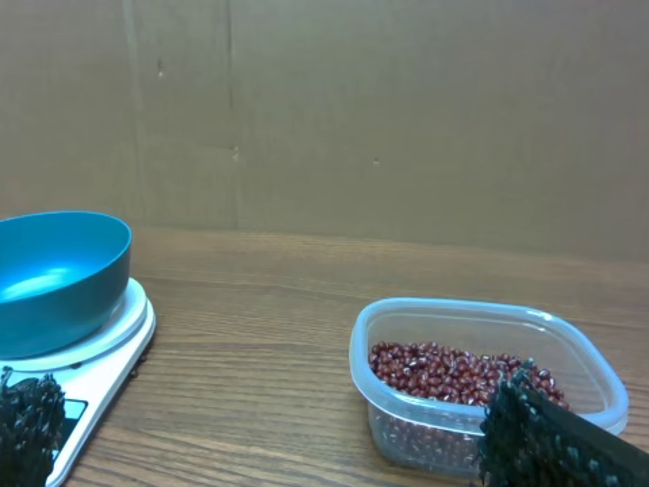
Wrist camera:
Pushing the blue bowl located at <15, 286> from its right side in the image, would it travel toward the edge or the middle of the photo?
The edge.
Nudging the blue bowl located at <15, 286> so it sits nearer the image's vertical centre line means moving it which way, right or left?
Right.
